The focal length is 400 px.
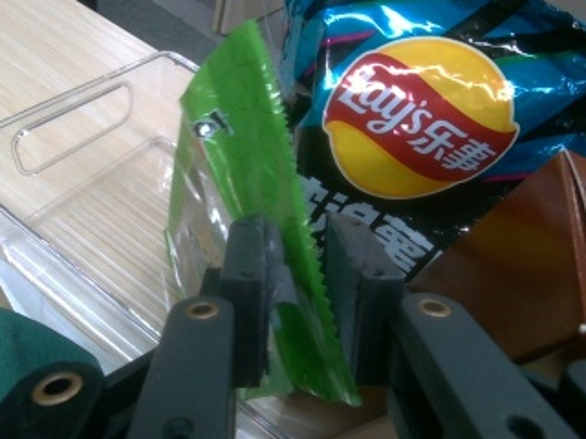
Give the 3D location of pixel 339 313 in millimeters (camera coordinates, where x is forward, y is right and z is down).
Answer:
(88, 10, 21)

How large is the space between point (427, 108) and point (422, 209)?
0.124 ft

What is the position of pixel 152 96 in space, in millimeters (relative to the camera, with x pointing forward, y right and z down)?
(347, -126, -111)

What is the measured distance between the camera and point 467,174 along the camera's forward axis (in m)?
0.142

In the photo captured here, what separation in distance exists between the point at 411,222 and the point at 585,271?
88 mm

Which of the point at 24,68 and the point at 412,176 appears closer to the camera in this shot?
the point at 412,176

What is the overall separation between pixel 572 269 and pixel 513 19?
0.316ft

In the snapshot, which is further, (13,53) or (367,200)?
(13,53)

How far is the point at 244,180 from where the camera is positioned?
0.362ft

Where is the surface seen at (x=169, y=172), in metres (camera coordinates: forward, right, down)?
(0.301, -0.096, -0.036)

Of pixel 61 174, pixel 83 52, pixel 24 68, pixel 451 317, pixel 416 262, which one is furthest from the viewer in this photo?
pixel 83 52

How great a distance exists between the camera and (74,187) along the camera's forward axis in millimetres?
266

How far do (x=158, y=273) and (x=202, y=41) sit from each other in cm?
152.8

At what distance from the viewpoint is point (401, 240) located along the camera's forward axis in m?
0.156

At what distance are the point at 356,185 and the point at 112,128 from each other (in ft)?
0.774

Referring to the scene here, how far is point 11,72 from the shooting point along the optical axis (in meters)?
0.311

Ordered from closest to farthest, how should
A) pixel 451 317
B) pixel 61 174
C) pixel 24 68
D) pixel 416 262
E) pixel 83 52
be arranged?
pixel 451 317
pixel 416 262
pixel 61 174
pixel 24 68
pixel 83 52

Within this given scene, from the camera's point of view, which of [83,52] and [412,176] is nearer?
[412,176]

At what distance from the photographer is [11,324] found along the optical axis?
0.125 meters

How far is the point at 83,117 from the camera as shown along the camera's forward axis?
306 mm

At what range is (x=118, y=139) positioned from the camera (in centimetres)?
30.4

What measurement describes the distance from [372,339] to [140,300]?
0.632 ft

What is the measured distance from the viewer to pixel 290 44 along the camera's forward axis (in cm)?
15.7
